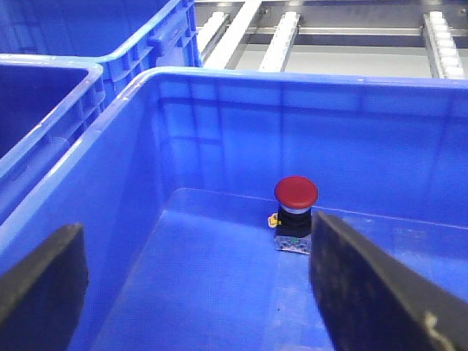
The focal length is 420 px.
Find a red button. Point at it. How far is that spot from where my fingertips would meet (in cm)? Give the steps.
Where the fingertips would meet: pixel (197, 250), depth: about 11.7 cm
Red button: pixel (296, 191), depth: about 37.6 cm
Forward = object depth - fingertip depth = 37.6 - 11.7 = 25.9 cm
Right of the fingertips: about 8.9 cm
Down from the fingertips: about 1.8 cm
Total distance = sqrt(forward^2 + right^2 + down^2) = sqrt(25.9^2 + 8.9^2 + 1.8^2) = 27.4 cm
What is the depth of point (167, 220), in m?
0.463
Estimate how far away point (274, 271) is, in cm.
39.8
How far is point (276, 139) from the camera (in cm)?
41.8
